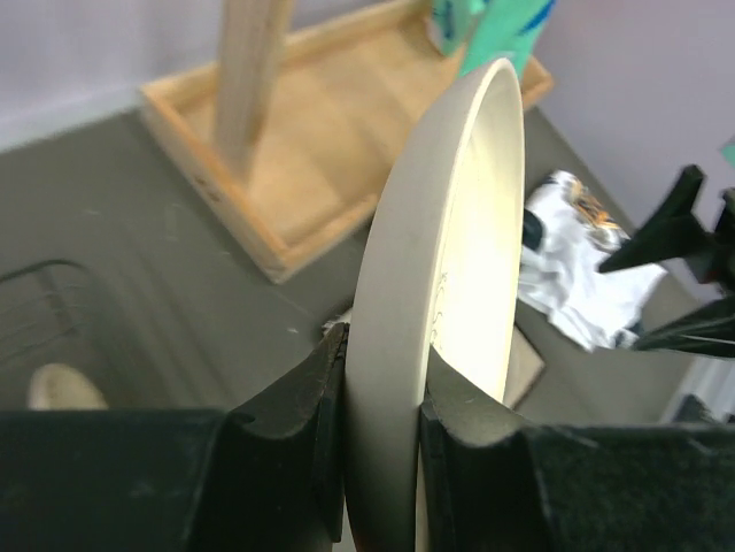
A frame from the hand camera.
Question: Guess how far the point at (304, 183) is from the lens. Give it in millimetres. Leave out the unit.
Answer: 533

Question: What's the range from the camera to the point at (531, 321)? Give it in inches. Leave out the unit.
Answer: 23.4

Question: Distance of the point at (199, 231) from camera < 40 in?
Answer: yes

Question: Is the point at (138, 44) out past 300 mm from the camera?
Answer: yes

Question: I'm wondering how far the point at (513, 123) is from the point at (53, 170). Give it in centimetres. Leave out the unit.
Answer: 44.8

